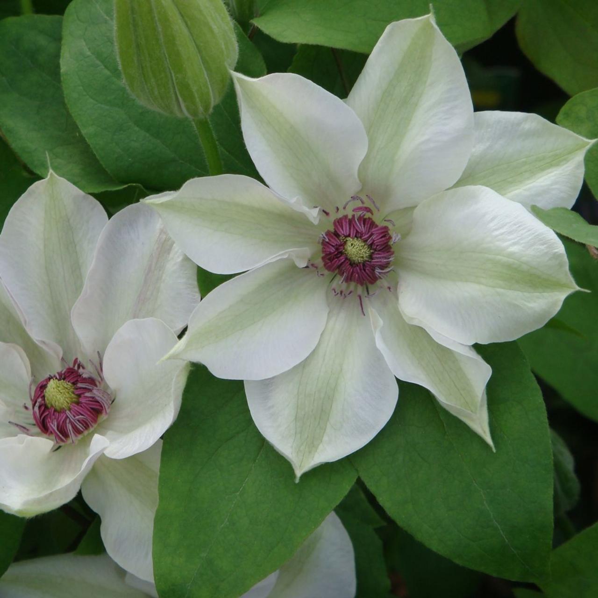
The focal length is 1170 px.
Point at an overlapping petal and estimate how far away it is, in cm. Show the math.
Pixel: (413, 114)
Opposite edges: (408, 205), (416, 19)
Size in pixels = √((416 − 408)² + (205 − 19)²) = 186 px
Actual size ≈ 5.6 cm
Depth = focal length × actual size ÷ size in pixels = 1170 × 5.6 ÷ 186 = 35.2 cm
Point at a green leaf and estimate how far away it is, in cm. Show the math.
Pixel: (471, 474)
Opposite edges: (418, 386), (514, 578)
Size in pixels = √((514 − 418)² + (578 − 386)²) = 215 px
Actual size ≈ 6.6 cm
Depth = focal length × actual size ÷ size in pixels = 1170 × 6.6 ÷ 215 = 35.9 cm
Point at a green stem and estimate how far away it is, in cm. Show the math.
Pixel: (209, 145)
Opposite edges: (200, 118), (218, 174)
Size in pixels = √((218 − 200)² + (174 − 118)²) = 59 px
Actual size ≈ 1.9 cm
Depth = focal length × actual size ÷ size in pixels = 1170 × 1.9 ÷ 59 = 37.7 cm
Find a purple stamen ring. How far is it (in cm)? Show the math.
Pixel: (70, 403)
Opposite edges: (39, 428), (102, 377)
Size in pixels = √((102 − 39)² + (428 − 377)²) = 81 px
Actual size ≈ 2.8 cm
Depth = focal length × actual size ÷ size in pixels = 1170 × 2.8 ÷ 81 = 40.4 cm
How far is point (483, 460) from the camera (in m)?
0.359
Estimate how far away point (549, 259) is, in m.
0.331
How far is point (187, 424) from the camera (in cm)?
37.2
